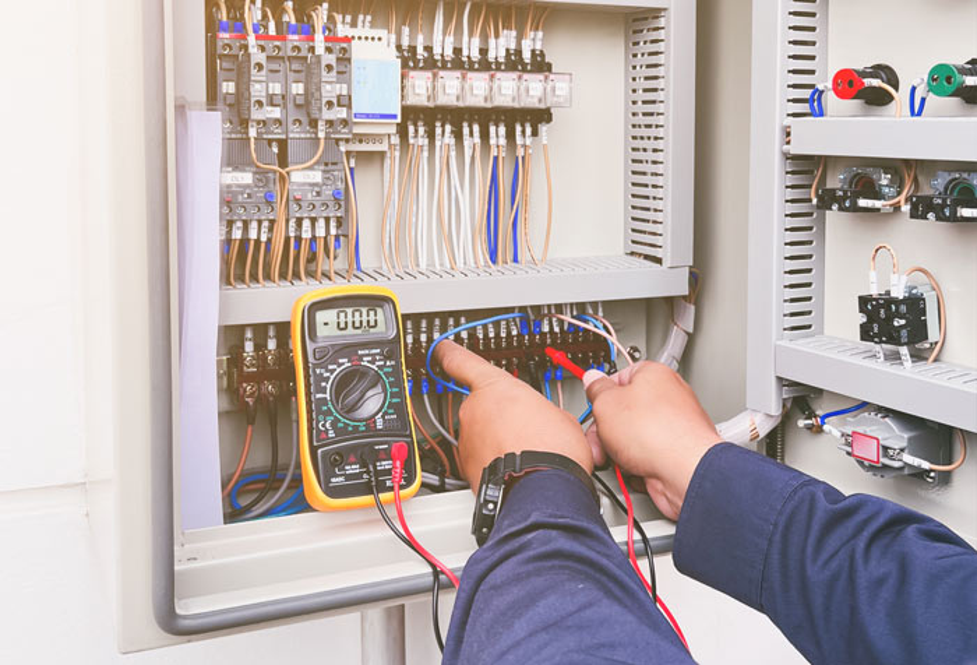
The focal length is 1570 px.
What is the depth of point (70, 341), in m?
1.21
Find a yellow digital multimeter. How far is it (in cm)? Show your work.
Pixel: (351, 394)
Edges: (345, 288), (356, 506)
Size in pixels = √((356 − 345)² + (506 − 288)²) = 218 px
Real size ≈ 14.5 cm
Distance from the camera = focal length × real size / size in pixels = 1570 × 14.5 / 218 = 104.4 cm
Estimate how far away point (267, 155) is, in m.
1.13
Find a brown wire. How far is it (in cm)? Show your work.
Pixel: (526, 204)
Edges: (526, 148), (533, 264)
Size in pixels = √((533 − 526)² + (264 − 148)²) = 116 px
Real size ≈ 9.1 cm
Distance from the camera = focal length × real size / size in pixels = 1570 × 9.1 / 116 = 123.2 cm
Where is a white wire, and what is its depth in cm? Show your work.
Pixel: (436, 199)
Edges: (436, 267), (438, 123)
Size in pixels = √((438 − 436)² + (267 − 123)²) = 144 px
Real size ≈ 11.2 cm
Distance from the camera = focal length × real size / size in pixels = 1570 × 11.2 / 144 = 122.1 cm
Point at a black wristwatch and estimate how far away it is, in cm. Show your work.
Pixel: (510, 472)
Edges: (475, 506), (568, 457)
Size in pixels = √((568 − 475)² + (506 − 457)²) = 105 px
Real size ≈ 6.5 cm
Distance from the camera = focal length × real size / size in pixels = 1570 × 6.5 / 105 = 97.2 cm
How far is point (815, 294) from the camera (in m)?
1.10
